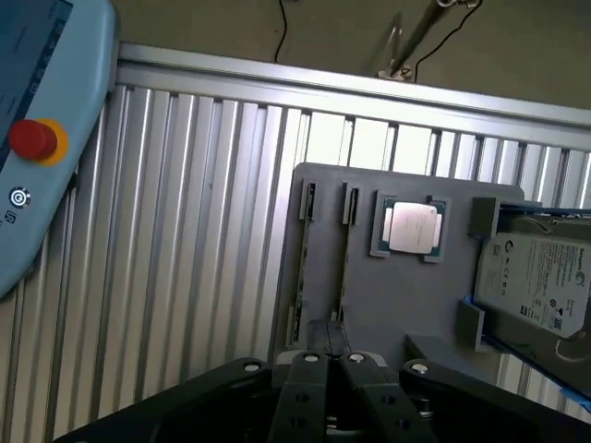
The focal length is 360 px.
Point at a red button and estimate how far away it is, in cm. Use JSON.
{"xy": [31, 138], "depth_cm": 26.6}
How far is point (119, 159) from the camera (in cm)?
33.2
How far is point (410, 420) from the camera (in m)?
0.075
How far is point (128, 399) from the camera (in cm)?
33.9
